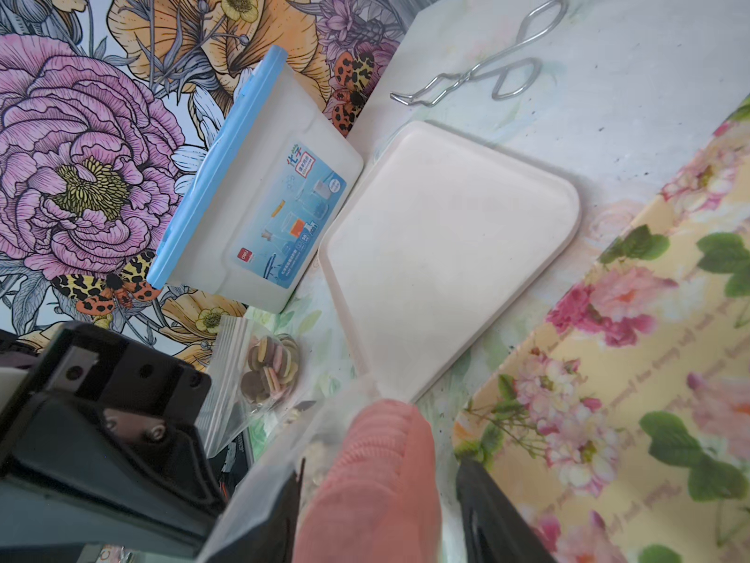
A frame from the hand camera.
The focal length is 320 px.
The side-to-side move that centers the gripper on the ziploc bag seen at (254, 364) is 15 centimetres left.
In the left-right direction, the yellow floral tray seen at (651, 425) is displaced from the claw by 13 centimetres right.
Ignoring sideways offset, the yellow floral tray is ahead of the fingertips along the gripper's axis by 5 centimetres.
